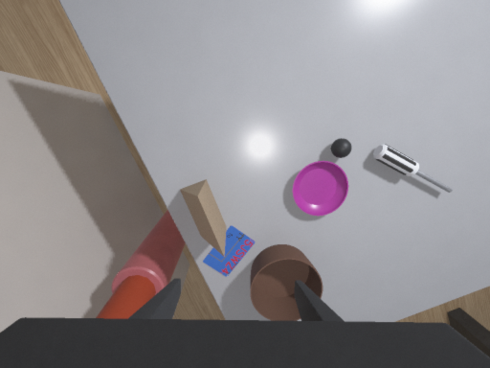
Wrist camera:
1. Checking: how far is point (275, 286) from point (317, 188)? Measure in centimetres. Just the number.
19.6
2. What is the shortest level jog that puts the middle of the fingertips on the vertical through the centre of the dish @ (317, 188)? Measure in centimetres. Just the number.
14.0
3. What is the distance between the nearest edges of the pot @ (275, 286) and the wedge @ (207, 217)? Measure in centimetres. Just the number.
7.2
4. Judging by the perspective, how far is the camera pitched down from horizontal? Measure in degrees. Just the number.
77
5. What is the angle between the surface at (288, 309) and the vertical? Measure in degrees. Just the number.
5
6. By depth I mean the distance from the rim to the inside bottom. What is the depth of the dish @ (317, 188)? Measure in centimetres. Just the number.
1.3
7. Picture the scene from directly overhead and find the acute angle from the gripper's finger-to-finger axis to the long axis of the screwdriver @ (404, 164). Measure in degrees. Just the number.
25
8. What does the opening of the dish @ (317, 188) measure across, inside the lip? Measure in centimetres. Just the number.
8.8
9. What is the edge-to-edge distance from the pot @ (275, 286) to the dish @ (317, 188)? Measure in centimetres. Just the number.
6.6
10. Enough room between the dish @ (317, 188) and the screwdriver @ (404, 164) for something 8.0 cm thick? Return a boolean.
false
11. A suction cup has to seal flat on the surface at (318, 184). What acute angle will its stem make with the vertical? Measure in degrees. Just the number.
0
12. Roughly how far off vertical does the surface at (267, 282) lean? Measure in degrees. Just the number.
90
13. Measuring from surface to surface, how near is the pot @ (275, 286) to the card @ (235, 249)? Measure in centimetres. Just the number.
1.8
